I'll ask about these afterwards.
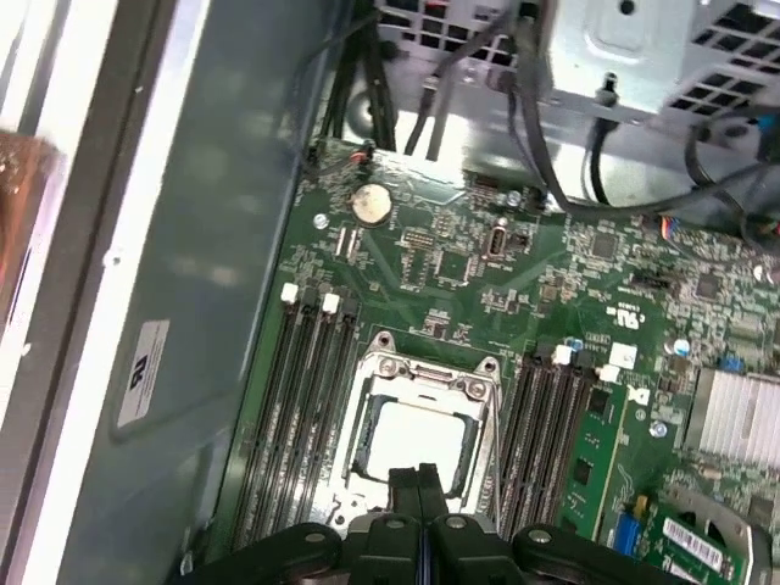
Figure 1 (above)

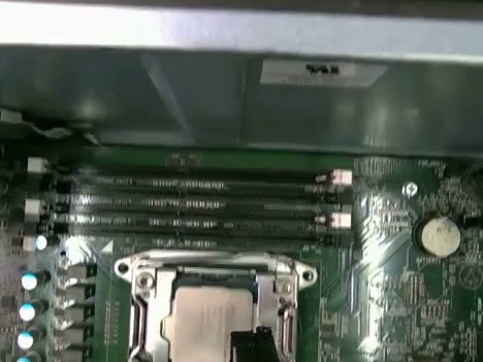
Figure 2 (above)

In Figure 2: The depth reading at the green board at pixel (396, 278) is 209mm.
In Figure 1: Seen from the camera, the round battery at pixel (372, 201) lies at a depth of 245mm.
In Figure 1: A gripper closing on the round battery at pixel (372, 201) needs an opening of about 21mm.
